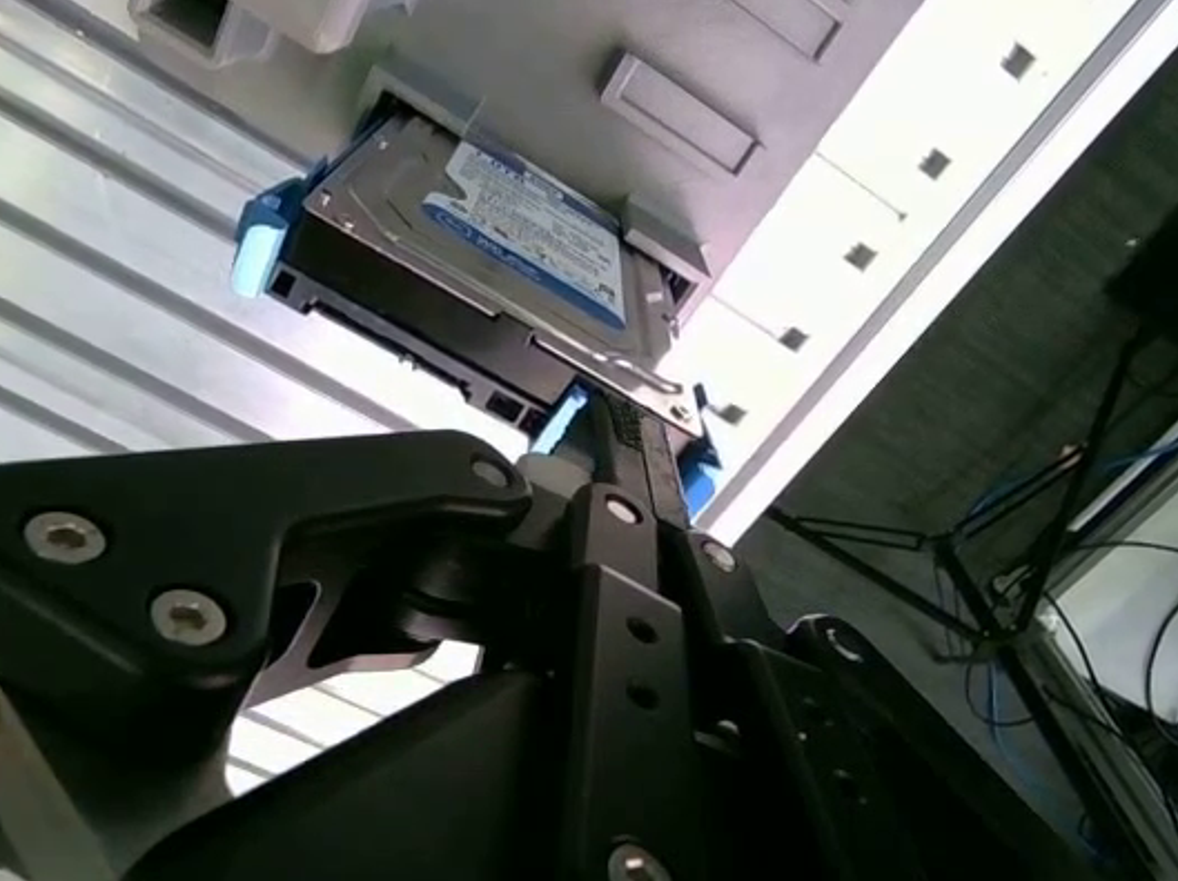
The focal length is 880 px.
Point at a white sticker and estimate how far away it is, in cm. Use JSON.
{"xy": [526, 221], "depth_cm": 24.8}
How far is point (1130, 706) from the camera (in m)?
1.36
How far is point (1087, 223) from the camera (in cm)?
110.3
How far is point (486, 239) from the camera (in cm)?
21.7
